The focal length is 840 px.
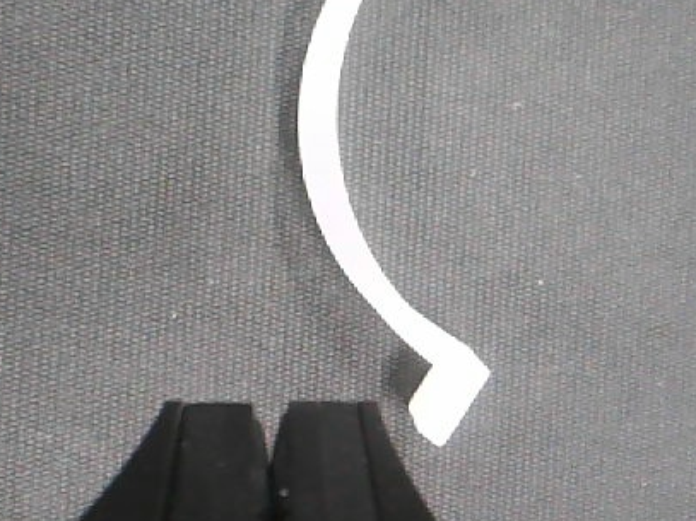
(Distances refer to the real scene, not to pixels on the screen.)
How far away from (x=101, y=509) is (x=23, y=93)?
0.170 m

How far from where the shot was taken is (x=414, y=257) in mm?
249

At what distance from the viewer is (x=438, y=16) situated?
0.246 m

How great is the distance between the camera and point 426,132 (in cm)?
24.8

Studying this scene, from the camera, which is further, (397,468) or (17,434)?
(17,434)

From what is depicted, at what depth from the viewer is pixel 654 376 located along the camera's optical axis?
26.7 centimetres

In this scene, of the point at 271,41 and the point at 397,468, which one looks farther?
the point at 271,41

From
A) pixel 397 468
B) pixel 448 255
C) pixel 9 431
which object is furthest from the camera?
pixel 448 255

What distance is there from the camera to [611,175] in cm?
26.0

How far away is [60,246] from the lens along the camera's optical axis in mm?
228

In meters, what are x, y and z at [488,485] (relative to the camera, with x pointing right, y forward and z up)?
(0.040, 0.259, -0.066)

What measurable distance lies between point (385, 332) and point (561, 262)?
57 mm

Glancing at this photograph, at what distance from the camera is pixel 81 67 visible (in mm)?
226

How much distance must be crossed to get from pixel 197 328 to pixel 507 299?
3.59 inches

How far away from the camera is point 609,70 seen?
0.847ft

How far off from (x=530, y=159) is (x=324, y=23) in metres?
0.074

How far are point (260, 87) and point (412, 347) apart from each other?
0.087 m

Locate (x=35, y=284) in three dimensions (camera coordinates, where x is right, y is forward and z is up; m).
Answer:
(-0.087, 0.228, -0.007)

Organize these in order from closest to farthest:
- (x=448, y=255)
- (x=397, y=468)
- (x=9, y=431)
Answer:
(x=397, y=468)
(x=9, y=431)
(x=448, y=255)

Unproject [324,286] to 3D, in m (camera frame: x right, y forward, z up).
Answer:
(-0.007, 0.244, -0.007)

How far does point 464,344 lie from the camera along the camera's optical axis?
0.254m

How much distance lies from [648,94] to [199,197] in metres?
0.137
